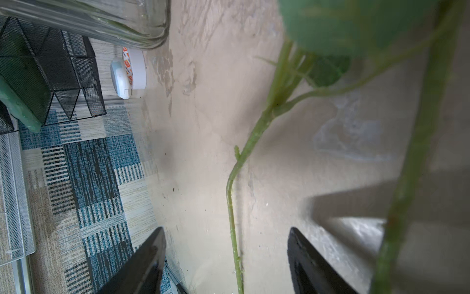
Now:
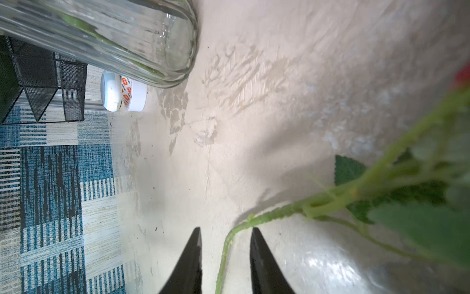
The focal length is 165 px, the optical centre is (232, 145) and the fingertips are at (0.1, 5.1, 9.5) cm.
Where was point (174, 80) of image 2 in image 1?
[157, 37]
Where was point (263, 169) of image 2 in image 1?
[231, 90]
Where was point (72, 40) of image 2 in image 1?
[70, 11]
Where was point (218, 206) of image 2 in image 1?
[208, 143]
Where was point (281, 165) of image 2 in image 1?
[242, 76]
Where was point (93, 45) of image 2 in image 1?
[88, 13]
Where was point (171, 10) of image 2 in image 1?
out of view
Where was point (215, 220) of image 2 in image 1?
[208, 157]
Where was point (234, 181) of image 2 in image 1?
[214, 113]
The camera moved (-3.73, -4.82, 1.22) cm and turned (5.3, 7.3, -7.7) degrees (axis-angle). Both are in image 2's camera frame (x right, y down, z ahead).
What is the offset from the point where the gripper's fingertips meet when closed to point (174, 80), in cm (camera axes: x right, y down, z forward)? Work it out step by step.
Same point in image 1: (157, 37)
Lens distortion: small, but non-square pixels can throw off triangulation
Depth ~ 19.9 cm
Right of the camera ~ -7.0 cm
Down from the camera ~ -7.3 cm
Offset = (right, down, depth) - fingertips = (-7.0, -7.3, 19.9) - (0.1, 5.1, 9.5) = (-7.1, -12.4, 10.4) cm
Would closing now pinch that exact spot? no
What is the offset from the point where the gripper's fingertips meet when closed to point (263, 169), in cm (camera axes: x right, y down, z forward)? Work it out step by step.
Same point in image 1: (231, 90)
Lens distortion: small, but non-square pixels can throw off triangulation
Depth ~ 12.7 cm
Right of the camera = (x - centre x) * depth / focal length = (263 - 232) * 12.7 / 165 = 2.4 cm
Down from the camera = (y - centre y) * depth / focal length = (169 - 145) * 12.7 / 165 = 1.8 cm
Offset = (right, down, depth) - fingertips = (2.4, 1.8, 12.7) - (0.1, 5.1, 9.5) = (2.3, -3.3, 3.2) cm
Would closing now pinch that exact spot? no
